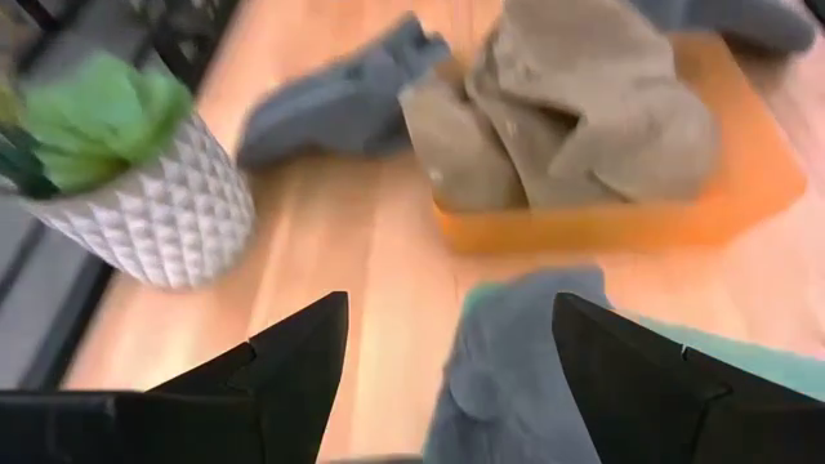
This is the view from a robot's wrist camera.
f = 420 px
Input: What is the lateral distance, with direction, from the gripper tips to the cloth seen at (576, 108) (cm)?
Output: right: 9.0
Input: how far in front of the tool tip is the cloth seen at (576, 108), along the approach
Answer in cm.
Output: 17.5
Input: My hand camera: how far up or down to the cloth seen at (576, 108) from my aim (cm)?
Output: up: 4.1
